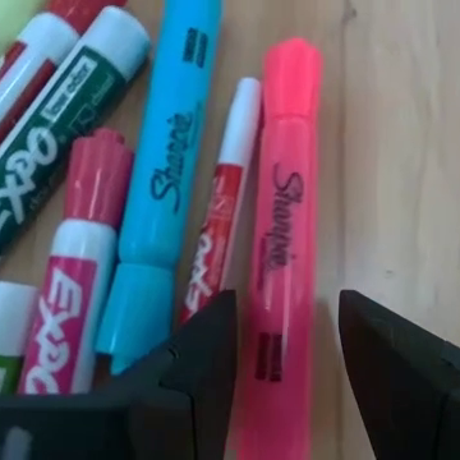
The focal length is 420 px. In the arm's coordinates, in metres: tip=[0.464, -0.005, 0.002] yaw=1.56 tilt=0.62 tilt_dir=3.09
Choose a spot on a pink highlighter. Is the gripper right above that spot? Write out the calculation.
Pink highlighter: pixel (283, 256)
Where the gripper would land: (288, 302)
Error right in the image ≈ -0.002 m
Error up in the image ≈ 0.012 m
Image right, in the arm's axes = (cos(yaw), sin(yaw)) = (cos(1.56), sin(1.56)) = (0.011, 1.000)
Image up, in the arm's axes = (-sin(yaw), cos(yaw)) = (-1.000, 0.011)
Move = error right × image right + error up × image up = -0.002 × (0.011, 1.000) + 0.012 × (-1.000, 0.011) = (-0.012, -0.002) m
Goal = tip + move = (0.464, -0.005) + (-0.012, -0.002) = (0.452, -0.007) m
Length of the move = √((-0.012)² + (-0.002)²) = 0.012 m
Lined up (within 0.02 m)? 0.012 < 0.02, so yes
